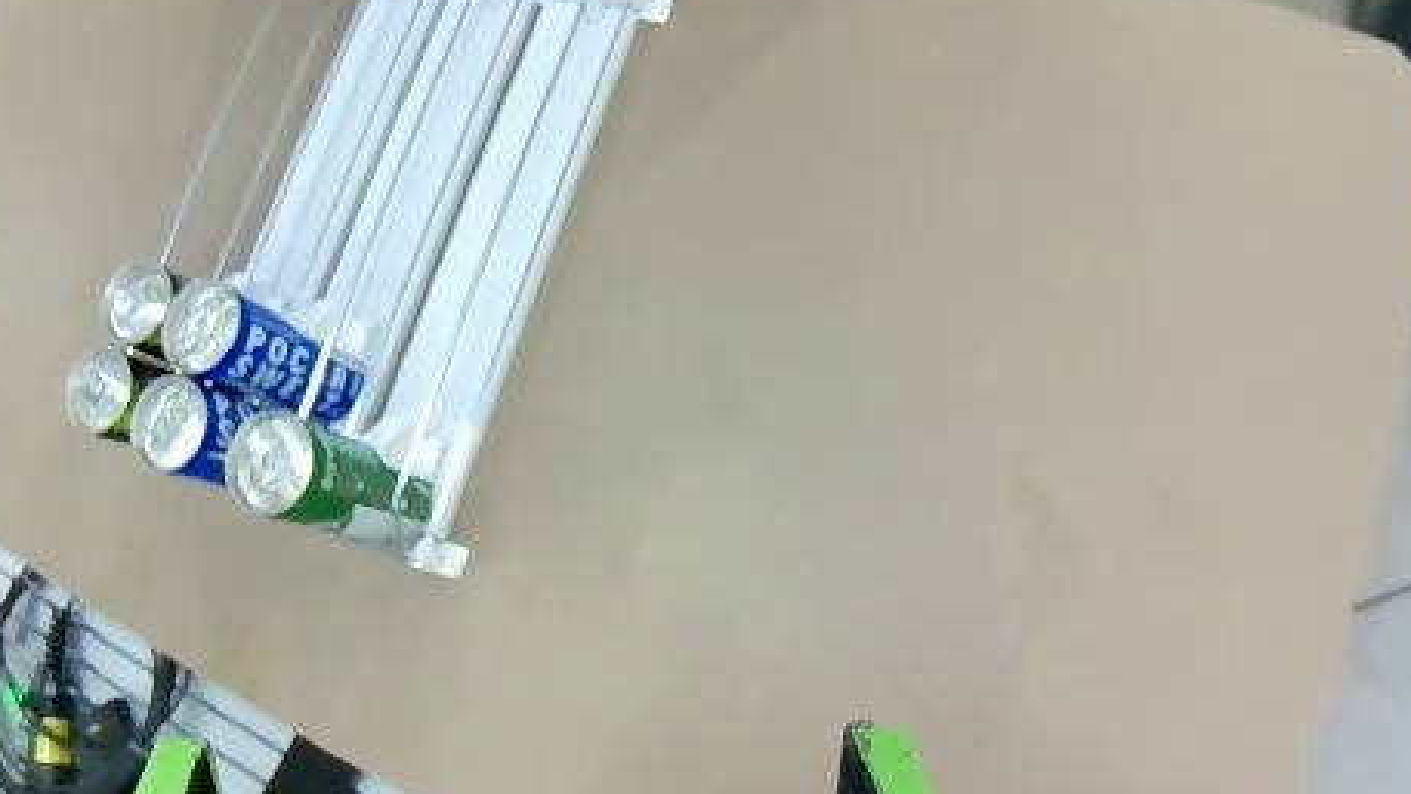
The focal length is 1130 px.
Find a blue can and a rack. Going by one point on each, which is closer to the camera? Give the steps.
Blue can: at (186, 424), depth ≈ 56.1 cm
Rack: at (406, 236), depth ≈ 70.0 cm
Compare the depths: 56.1 < 70.0
Answer: blue can
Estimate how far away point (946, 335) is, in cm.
56.7
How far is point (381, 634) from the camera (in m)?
0.652
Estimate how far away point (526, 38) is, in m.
0.702
